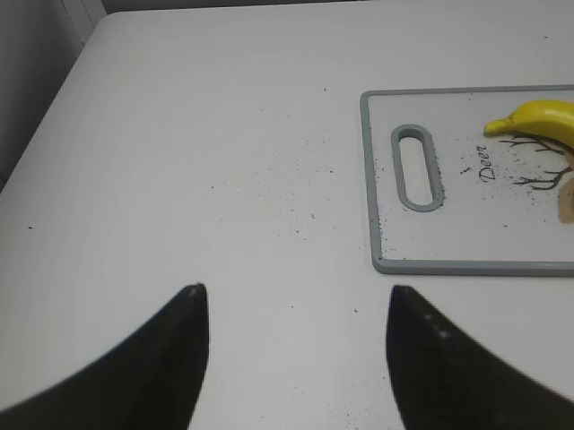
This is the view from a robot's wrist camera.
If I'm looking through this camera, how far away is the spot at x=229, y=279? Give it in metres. 0.374 metres.
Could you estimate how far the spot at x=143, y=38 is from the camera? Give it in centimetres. 61.3 centimetres.
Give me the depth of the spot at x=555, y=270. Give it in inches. 13.9 inches.
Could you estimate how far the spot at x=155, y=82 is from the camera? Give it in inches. 21.7 inches.
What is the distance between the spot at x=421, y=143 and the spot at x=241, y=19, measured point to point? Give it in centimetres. 33.3 centimetres.
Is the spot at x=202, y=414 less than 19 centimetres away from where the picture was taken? No.
